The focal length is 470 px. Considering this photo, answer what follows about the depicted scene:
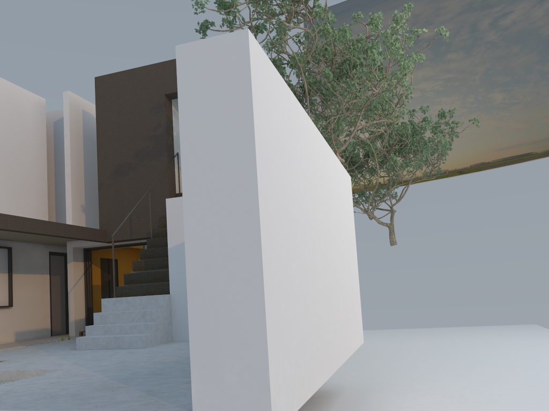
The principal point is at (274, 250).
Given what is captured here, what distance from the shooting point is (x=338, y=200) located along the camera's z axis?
5.50 m

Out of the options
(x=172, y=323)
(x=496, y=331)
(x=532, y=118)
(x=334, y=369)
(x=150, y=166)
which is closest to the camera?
(x=334, y=369)

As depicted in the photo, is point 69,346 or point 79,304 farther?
point 79,304

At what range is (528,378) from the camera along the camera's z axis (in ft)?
21.6

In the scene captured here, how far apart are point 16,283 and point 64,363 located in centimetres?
584

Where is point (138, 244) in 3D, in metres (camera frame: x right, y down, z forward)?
(-3.14, -0.12, 10.92)

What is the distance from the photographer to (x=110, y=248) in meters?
11.1

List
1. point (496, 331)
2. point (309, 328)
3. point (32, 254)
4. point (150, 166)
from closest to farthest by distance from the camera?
point (309, 328)
point (150, 166)
point (32, 254)
point (496, 331)

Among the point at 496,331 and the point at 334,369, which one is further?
the point at 496,331

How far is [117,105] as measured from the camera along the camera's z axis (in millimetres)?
10449

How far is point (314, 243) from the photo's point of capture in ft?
13.3

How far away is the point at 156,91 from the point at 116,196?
7.91 ft

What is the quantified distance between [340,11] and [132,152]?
15.6 meters

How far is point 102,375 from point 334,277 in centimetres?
243

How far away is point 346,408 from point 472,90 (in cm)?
1658

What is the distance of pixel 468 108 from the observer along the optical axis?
18417 millimetres

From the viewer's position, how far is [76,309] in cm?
1088

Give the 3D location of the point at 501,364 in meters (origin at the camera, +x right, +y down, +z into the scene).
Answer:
(3.72, 1.88, 7.75)

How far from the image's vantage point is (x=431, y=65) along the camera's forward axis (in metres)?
19.4

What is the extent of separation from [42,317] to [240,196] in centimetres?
987

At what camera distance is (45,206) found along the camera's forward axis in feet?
37.3

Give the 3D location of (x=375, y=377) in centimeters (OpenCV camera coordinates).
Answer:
(157, 198, 734)

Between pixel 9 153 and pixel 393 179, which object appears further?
pixel 393 179
